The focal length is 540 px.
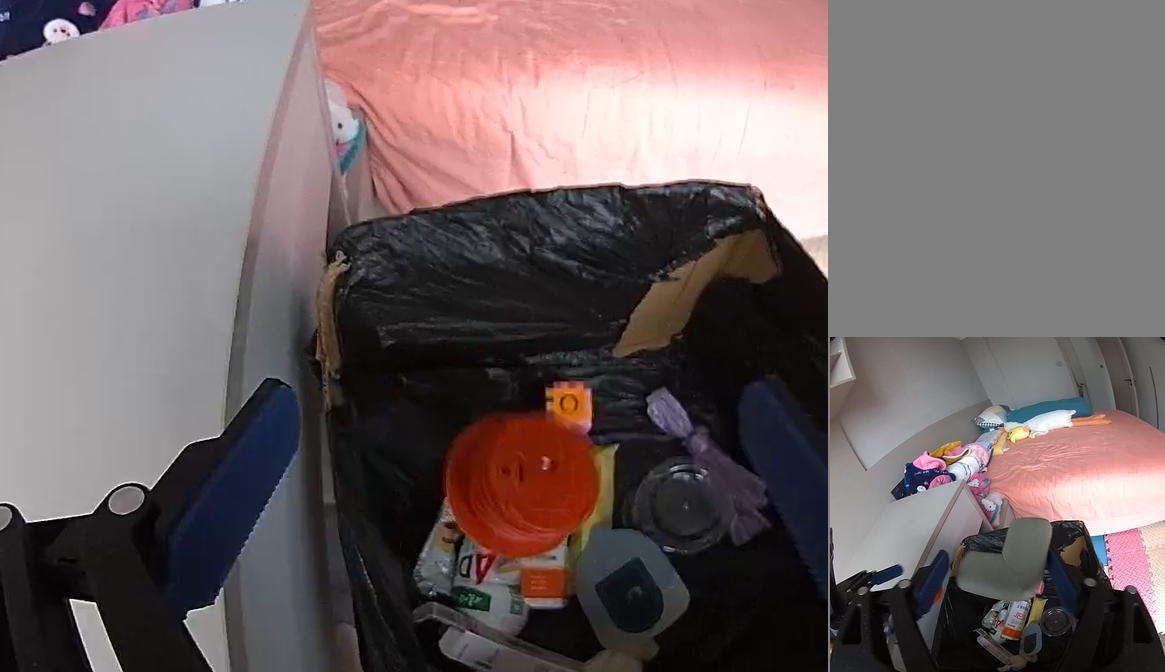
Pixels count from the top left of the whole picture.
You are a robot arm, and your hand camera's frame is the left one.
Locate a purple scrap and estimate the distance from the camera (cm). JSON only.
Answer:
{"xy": [681, 433], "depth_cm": 43.7}

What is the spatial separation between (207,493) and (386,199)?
848 millimetres

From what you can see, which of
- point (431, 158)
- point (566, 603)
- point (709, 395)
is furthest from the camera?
point (431, 158)

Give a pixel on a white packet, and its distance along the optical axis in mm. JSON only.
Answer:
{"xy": [473, 572], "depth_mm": 390}

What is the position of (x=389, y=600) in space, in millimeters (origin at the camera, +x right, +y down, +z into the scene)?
(-18, 137, 255)

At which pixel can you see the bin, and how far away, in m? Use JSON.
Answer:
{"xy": [381, 292], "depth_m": 0.362}

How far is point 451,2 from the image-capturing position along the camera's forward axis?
2.754 ft

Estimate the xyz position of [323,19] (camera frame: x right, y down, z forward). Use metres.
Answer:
(-0.179, -0.530, 0.806)

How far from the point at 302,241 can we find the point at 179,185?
0.098 m

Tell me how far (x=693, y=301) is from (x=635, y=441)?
0.459 ft

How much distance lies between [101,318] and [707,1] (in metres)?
1.197

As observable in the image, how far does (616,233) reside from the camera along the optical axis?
35.3 centimetres

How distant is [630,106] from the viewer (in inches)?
29.67

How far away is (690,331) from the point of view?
0.476 meters

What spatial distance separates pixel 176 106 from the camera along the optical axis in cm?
28.1

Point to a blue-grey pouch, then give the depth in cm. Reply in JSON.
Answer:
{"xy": [630, 589], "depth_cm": 35.3}

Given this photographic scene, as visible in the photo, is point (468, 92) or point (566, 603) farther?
point (468, 92)

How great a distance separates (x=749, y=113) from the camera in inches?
29.41

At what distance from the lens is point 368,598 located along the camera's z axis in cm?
23.6

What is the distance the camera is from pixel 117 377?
0.652 ft

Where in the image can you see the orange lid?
(522,487)

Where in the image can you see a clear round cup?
[673, 506]

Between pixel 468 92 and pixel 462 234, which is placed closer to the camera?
pixel 462 234
